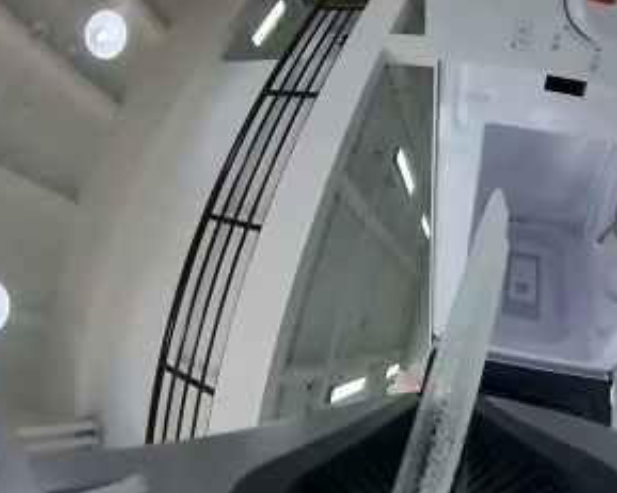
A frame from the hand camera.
Q: Estimate depth: the plate near (434, 436). Use m.
A: about 0.09 m
Q: Depth reading at the spot at (541, 237) in m?
A: about 0.41 m
Q: Could you figure out which of the spot at (511, 378) and the spot at (257, 165) is farther away?
A: the spot at (257, 165)
Q: What is the depth value of the spot at (248, 86) in m?
A: about 3.56 m
Q: Is the spot at (404, 139) in excess of 6 m from the lens?
A: no
Q: distance the plate near (434, 436) and the spot at (248, 86)
Use m.
A: about 3.98 m
